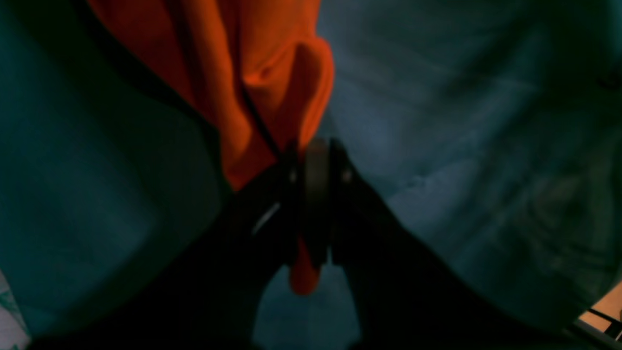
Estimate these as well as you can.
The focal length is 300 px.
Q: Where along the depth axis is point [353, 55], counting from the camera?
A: 0.146 m.
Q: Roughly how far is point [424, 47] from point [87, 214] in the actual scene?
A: 0.182 m.
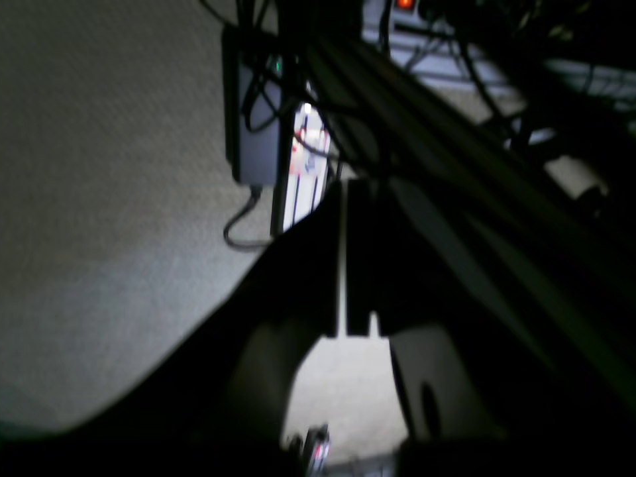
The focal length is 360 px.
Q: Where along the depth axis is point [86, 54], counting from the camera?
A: 0.616 m.
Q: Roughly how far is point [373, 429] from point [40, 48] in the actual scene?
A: 1.397 m.
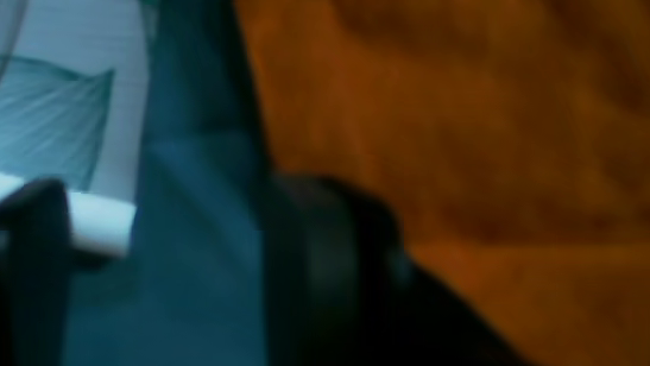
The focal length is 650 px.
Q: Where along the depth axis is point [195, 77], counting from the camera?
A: 0.177 m.
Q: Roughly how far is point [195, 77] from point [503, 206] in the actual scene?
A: 0.085 m.
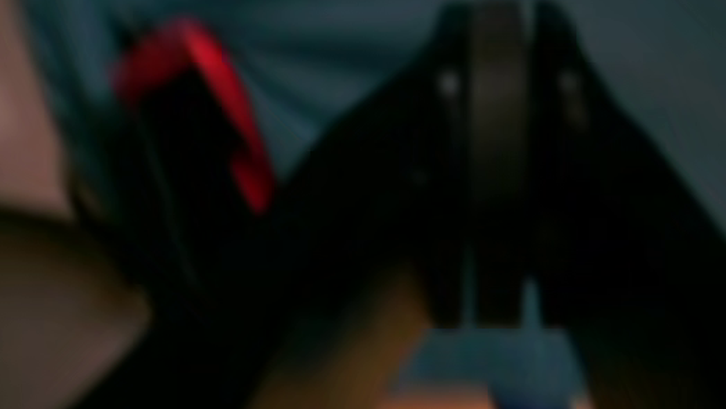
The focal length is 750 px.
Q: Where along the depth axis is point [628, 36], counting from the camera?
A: 0.144 m.
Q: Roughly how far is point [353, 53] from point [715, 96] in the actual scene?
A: 0.079 m.
